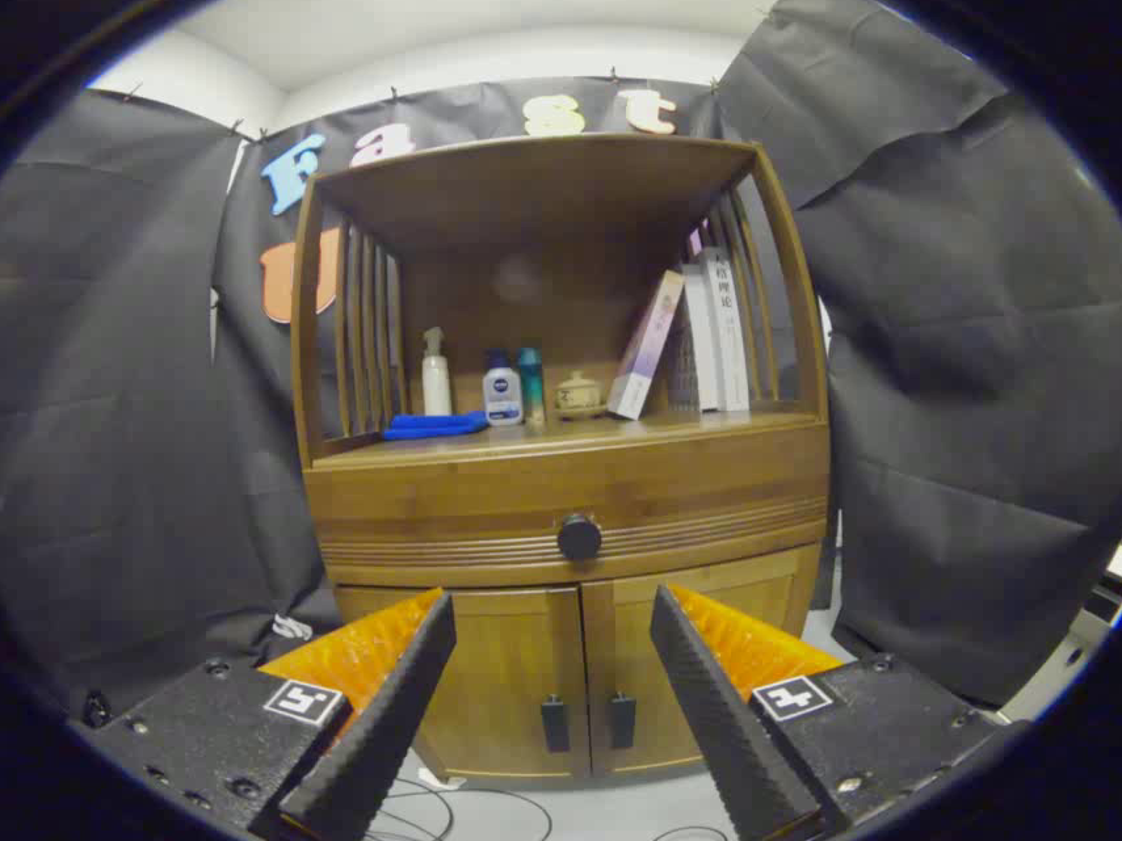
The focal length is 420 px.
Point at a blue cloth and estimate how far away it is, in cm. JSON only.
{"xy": [411, 425], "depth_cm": 60.0}
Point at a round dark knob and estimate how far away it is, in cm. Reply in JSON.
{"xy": [579, 534], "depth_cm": 34.7}
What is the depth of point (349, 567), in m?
0.383
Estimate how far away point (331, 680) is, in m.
0.075
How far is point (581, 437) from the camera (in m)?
0.426
